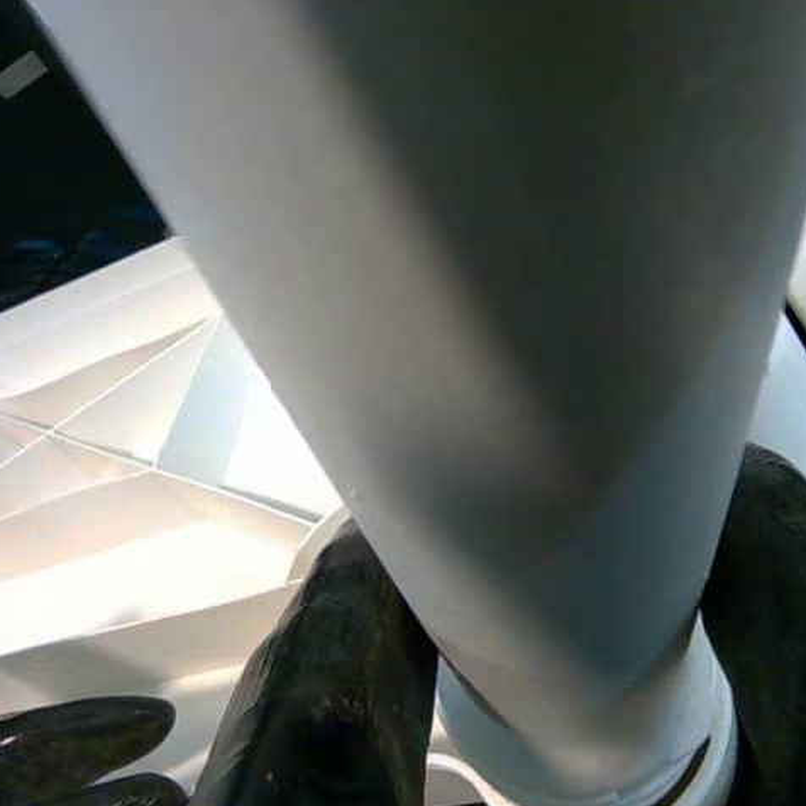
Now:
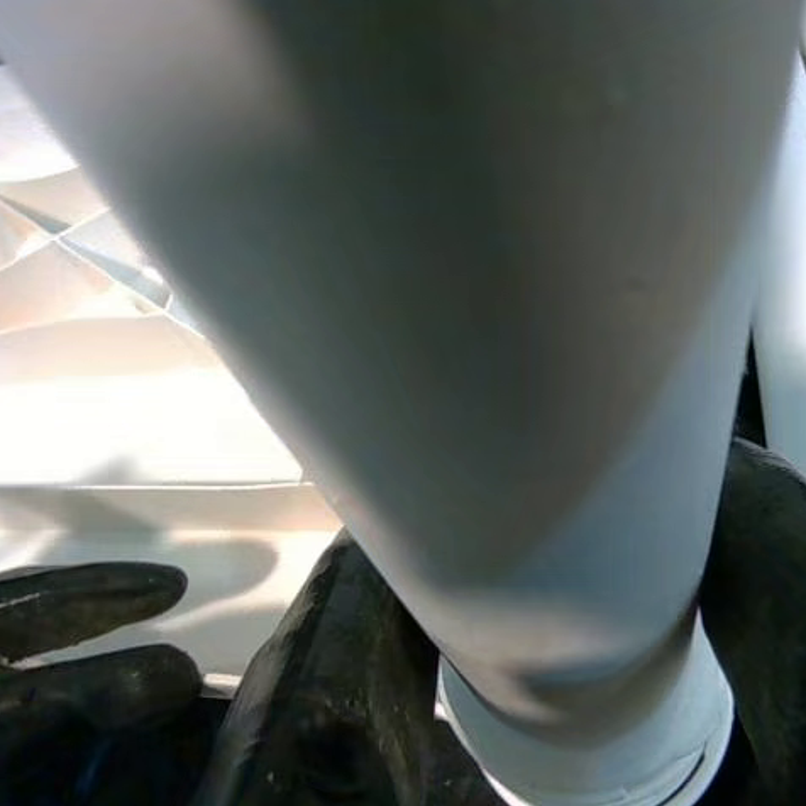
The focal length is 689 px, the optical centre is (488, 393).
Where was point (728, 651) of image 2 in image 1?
on the gripper
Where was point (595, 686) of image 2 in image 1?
on the gripper
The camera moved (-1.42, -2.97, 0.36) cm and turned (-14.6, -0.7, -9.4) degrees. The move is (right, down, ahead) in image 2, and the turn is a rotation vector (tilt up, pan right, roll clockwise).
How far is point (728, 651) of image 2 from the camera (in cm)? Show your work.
Same point in image 1: it moves with the camera, so can't triangulate
Estimated depth ≈ 7.0 cm
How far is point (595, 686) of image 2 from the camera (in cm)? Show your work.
Same point in image 1: it moves with the camera, so can't triangulate
Estimated depth ≈ 7.2 cm
